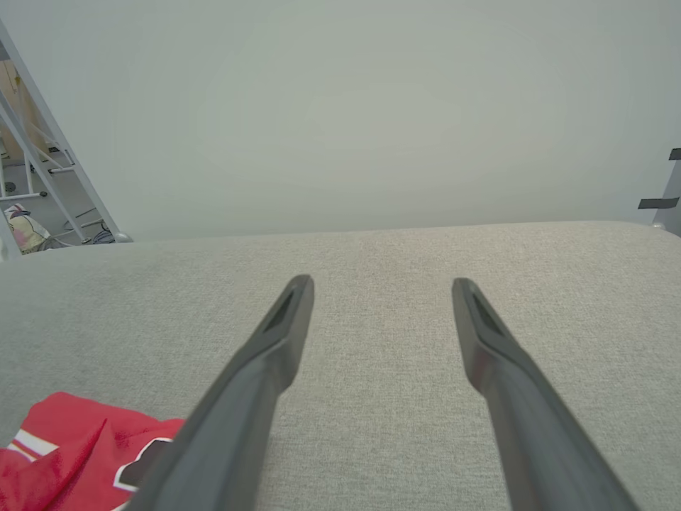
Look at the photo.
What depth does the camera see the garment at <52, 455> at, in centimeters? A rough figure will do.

23 cm

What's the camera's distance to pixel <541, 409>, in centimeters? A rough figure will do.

6 cm

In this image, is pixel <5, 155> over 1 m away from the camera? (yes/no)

yes

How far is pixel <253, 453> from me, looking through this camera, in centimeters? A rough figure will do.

7 cm

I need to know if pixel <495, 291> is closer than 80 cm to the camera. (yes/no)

yes

